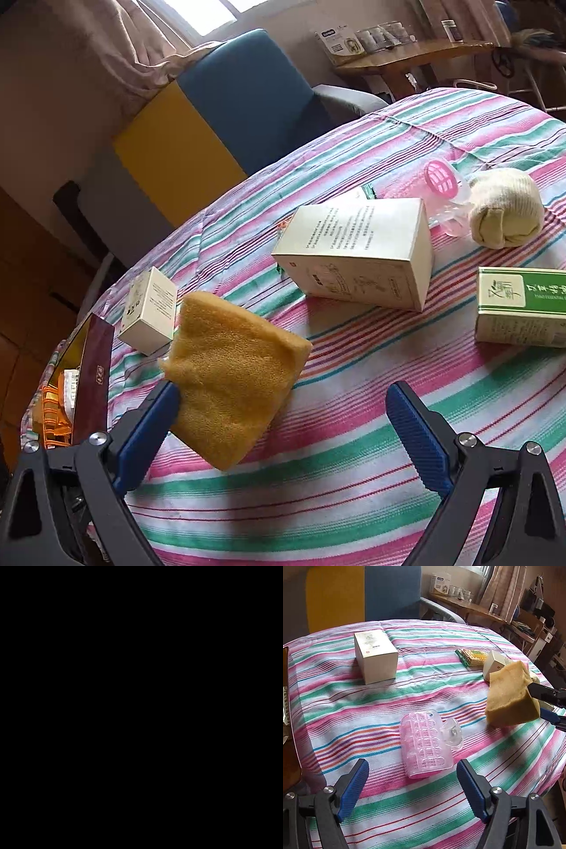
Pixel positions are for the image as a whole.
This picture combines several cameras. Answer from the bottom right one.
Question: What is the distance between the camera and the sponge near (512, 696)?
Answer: 15.8 cm

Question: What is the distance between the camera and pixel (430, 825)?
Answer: 10.5 cm

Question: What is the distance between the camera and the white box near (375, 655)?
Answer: 17.9 cm

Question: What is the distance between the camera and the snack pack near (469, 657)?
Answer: 29.2 cm

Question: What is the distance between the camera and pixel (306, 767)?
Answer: 8.1 cm

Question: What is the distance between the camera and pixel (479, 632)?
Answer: 47.9 cm

